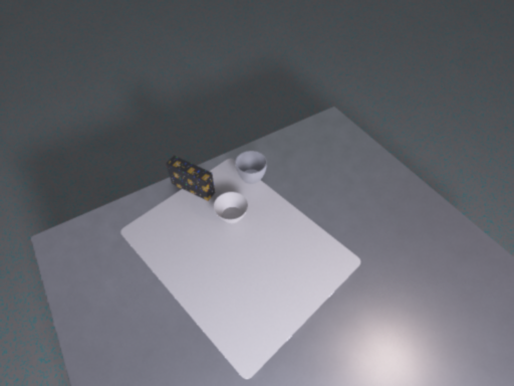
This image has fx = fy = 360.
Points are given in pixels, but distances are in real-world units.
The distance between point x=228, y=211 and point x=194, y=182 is 5.2 inches.
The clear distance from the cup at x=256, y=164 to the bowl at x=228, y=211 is 2.6 inches.
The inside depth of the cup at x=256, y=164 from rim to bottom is 2.6 inches.
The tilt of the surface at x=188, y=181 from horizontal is 90 deg.
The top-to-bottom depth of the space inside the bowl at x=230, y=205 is 1.8 inches.
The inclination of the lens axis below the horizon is 51 deg.
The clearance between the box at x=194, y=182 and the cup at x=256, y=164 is 3.2 inches.
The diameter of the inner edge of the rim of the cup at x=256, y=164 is 3.6 inches.
